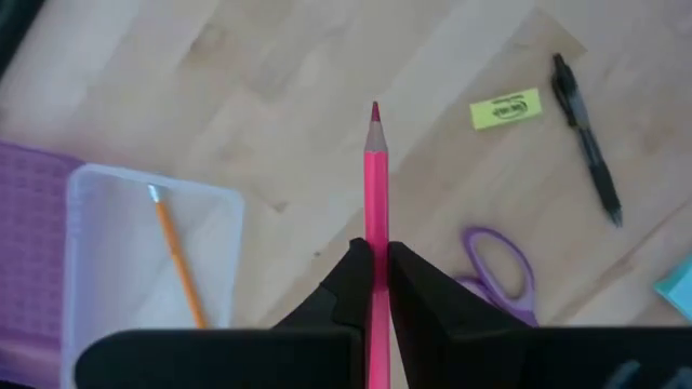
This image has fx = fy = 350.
> depth of pixel (x=235, y=174)
Options: 69.8 centimeters | 29.2 centimeters | 45.1 centimeters
29.2 centimeters
> How much farther into the scene does the red pencil at pixel (x=373, y=205) lie than pixel (x=334, y=286)?
Options: 18.5 centimeters | 9.4 centimeters | 4.8 centimeters | 2.5 centimeters
2.5 centimeters
> Would you say pixel (x=374, y=242) lies more than 20 centimeters from where the camera is?
Options: No | Yes
No
> please estimate depth for the orange pencil at pixel (x=177, y=259)
Options: 47.8 centimeters | 30.3 centimeters | 75.3 centimeters
30.3 centimeters
> Estimate how far from the lens pixel (x=437, y=137) is.
Options: 27.5 centimeters | 14.6 centimeters
27.5 centimeters
> depth from camera for pixel (x=47, y=179)
Options: 163.6 centimeters | 53.0 centimeters | 93.1 centimeters | 30.1 centimeters
30.1 centimeters
> Can you tell how far pixel (x=265, y=19) is from the camera?
Options: 7.6 centimeters | 26.8 centimeters | 14.3 centimeters | 50.1 centimeters
26.8 centimeters
